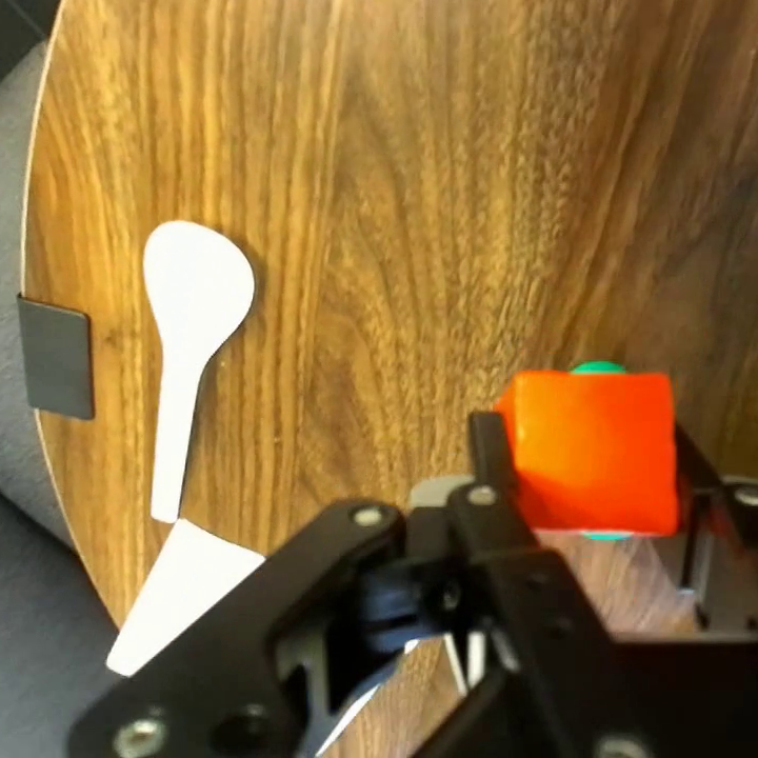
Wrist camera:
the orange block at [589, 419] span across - 0.03 m.
